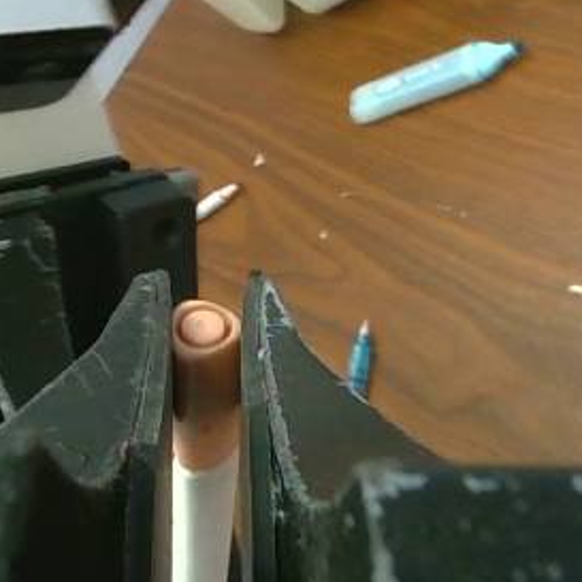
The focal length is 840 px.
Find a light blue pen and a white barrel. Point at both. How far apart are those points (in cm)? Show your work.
Light blue pen: pixel (433, 75), depth ≈ 45.3 cm
White barrel: pixel (199, 548), depth ≈ 16.4 cm
Gap across the image ≈ 18.1 cm
Depth gap = 45.3 − 16.4 = 28.9 cm
Straight-line distance = √(gap across the image² + depth gap²) = √(18.1² + 28.9²) = 34.1 cm
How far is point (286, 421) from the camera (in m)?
0.085
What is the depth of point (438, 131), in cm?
45.2
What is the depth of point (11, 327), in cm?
17.9
